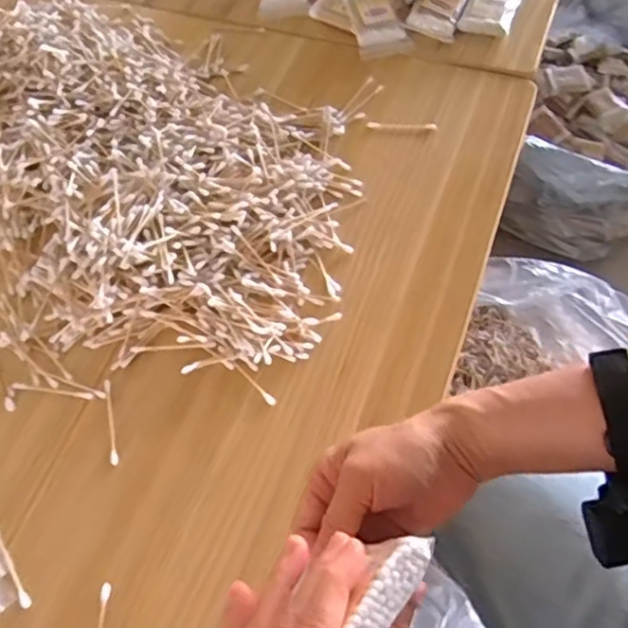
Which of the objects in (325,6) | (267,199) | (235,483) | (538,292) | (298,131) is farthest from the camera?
(538,292)

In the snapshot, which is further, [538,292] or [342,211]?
[538,292]

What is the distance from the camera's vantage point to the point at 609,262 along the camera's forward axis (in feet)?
4.074

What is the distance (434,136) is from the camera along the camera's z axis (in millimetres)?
720

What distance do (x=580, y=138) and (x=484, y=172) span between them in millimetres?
615

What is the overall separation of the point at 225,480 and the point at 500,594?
0.241 meters

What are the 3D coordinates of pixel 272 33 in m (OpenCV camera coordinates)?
(-0.055, -0.363, 0.828)

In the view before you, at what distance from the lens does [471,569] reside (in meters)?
0.587

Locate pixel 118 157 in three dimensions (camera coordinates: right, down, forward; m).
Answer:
(-0.206, -0.167, 0.705)

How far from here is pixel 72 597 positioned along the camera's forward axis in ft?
1.800

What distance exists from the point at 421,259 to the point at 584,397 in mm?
290

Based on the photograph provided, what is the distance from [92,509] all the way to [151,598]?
0.283 feet

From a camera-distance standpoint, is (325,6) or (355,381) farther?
(325,6)

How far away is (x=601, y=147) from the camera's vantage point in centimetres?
119.1

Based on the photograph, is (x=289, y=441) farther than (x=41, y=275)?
No

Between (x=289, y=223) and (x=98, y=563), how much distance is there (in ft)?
1.076

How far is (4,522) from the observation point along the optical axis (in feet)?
1.910

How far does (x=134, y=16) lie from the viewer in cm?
86.3

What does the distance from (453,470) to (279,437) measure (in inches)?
8.26

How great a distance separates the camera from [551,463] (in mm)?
402

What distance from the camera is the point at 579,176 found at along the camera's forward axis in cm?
109.0

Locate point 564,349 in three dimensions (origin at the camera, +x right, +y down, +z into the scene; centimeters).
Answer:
(38.1, 5.3, 100.4)

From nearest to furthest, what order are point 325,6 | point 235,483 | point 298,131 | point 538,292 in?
point 235,483, point 298,131, point 325,6, point 538,292
